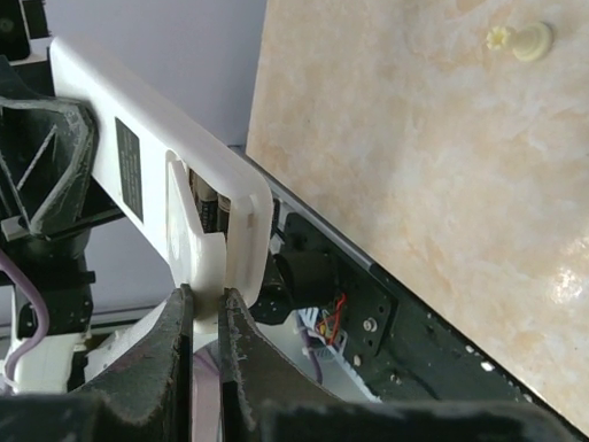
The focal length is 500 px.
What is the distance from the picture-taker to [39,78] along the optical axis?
25.6 centimetres

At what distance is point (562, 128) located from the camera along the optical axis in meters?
0.340

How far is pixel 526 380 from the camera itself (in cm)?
37.1

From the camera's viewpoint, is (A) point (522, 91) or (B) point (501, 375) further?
(B) point (501, 375)

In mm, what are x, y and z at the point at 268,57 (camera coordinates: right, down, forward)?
(-36, -213, 653)

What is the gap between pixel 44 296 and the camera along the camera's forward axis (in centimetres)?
32.7

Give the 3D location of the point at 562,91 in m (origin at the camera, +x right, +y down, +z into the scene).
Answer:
(0.166, -0.081, 0.338)

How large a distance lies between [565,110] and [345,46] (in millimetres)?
241

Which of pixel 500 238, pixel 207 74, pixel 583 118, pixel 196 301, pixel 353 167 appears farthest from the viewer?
pixel 207 74

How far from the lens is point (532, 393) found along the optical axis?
36.9 centimetres

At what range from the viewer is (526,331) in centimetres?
36.9

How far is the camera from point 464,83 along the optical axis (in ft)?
1.307

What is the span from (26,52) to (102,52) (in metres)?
0.130

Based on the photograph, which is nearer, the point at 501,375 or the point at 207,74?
the point at 501,375

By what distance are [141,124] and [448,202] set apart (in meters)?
0.317

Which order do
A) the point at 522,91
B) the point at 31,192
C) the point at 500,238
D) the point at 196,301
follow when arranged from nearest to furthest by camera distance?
the point at 196,301 → the point at 31,192 → the point at 522,91 → the point at 500,238

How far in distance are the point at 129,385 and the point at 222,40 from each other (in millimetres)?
682

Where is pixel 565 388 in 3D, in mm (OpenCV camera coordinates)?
(175, 110, 349)

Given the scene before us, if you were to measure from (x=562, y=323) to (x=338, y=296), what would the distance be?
0.738ft

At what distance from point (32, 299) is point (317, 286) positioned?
0.936ft

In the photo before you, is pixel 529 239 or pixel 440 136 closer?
pixel 529 239

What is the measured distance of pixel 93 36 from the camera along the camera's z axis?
1.986 ft

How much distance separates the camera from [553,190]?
0.347 meters
